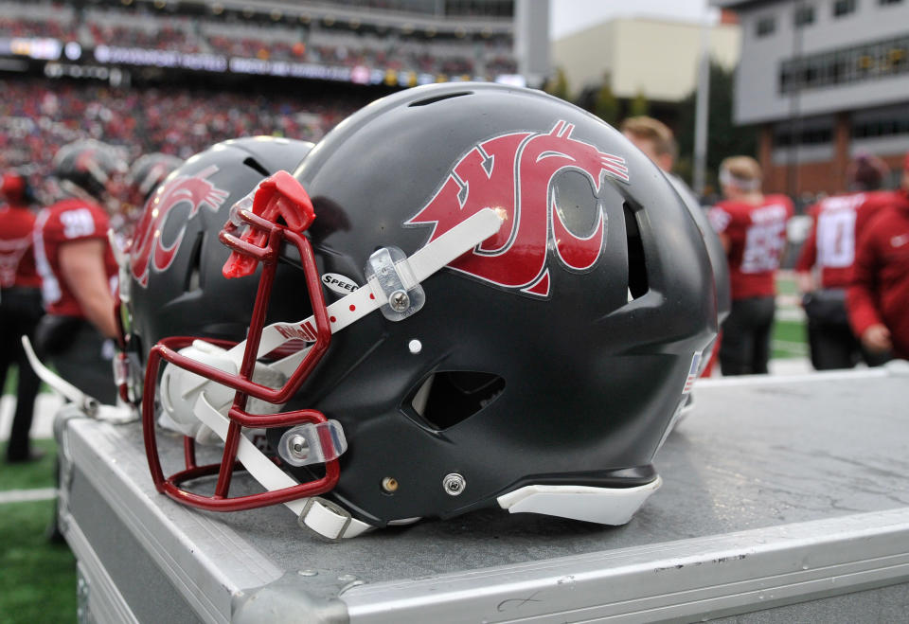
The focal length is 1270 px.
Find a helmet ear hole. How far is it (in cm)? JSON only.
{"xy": [453, 397], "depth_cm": 75.8}
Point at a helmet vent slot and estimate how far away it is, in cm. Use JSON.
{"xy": [634, 256], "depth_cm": 75.1}
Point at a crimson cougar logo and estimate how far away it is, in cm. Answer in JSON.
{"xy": [522, 205], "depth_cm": 70.8}
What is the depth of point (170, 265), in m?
0.858
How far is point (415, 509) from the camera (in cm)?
70.9
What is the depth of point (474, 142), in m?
0.723
